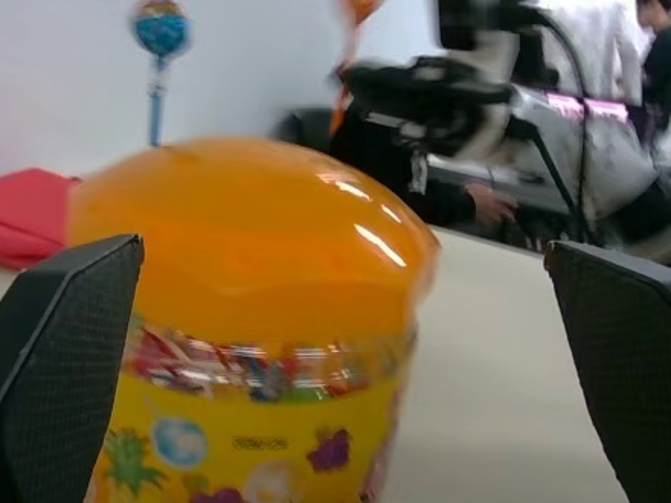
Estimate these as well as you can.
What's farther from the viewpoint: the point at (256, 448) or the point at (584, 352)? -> the point at (256, 448)
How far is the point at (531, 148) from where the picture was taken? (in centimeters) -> 40.3 centimetres
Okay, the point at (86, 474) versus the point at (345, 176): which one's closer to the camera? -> the point at (86, 474)
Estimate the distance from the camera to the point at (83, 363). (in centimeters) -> 7.4 centimetres
